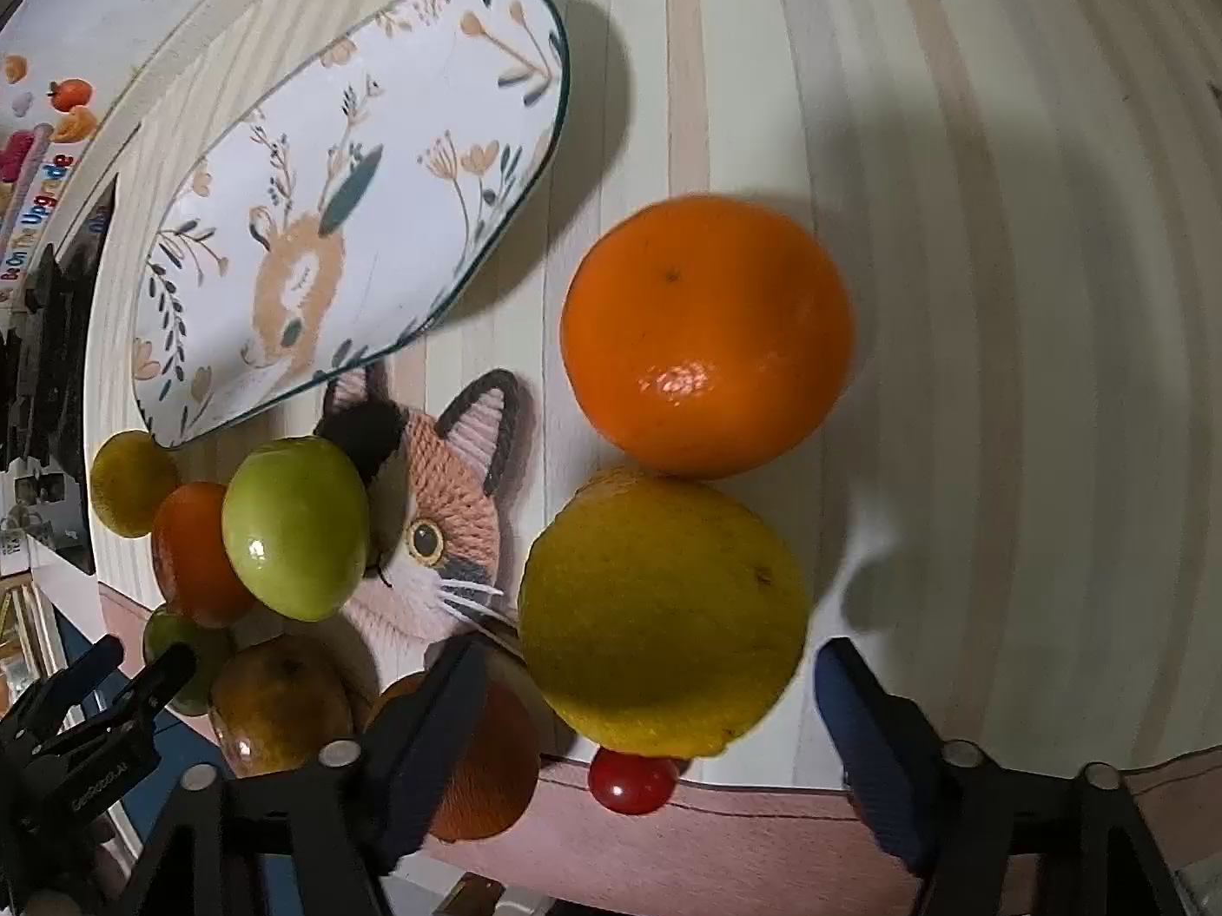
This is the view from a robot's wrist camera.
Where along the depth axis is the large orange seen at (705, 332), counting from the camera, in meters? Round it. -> around 0.09 meters
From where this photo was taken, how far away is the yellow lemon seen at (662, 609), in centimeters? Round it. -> around 10 centimeters
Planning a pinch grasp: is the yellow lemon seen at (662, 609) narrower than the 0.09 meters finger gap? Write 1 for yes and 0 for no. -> 1
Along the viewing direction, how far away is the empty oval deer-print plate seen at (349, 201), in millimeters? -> around 158 millimeters
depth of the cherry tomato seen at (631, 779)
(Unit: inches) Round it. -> around 5 inches
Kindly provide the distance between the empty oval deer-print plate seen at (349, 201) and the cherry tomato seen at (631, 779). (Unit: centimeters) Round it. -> around 22 centimeters
